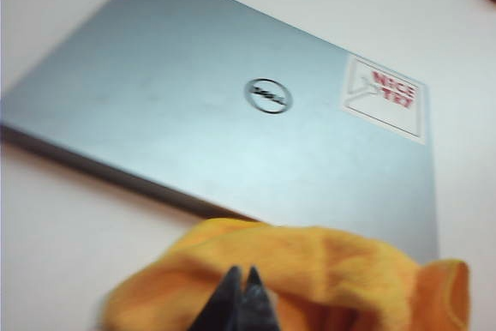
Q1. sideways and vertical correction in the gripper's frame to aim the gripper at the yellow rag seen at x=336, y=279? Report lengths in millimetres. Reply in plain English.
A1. In the end effector's frame, pointing the fingers straight at the yellow rag seen at x=336, y=279 calls for a shift of 36mm right and 84mm down.

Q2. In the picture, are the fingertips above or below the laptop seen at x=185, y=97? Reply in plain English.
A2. In the picture, the fingertips are below the laptop seen at x=185, y=97.

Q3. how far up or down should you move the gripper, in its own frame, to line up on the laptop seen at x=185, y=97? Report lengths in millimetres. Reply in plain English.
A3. The up/down offset of the laptop seen at x=185, y=97 from the tool axis, in the gripper frame, is 46mm down.

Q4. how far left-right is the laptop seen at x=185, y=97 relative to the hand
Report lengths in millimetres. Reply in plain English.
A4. The lateral shift required before the jaws line up with the laptop seen at x=185, y=97 is 67mm left.

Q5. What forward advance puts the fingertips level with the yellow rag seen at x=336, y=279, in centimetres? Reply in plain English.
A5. The forward distance from the fingertips along the tool axis to the yellow rag seen at x=336, y=279 is 7.1cm.

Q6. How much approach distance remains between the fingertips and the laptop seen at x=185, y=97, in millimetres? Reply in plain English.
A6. Only counting the approach direction, the laptop seen at x=185, y=97 is forward of the fingertip plane by 208mm.

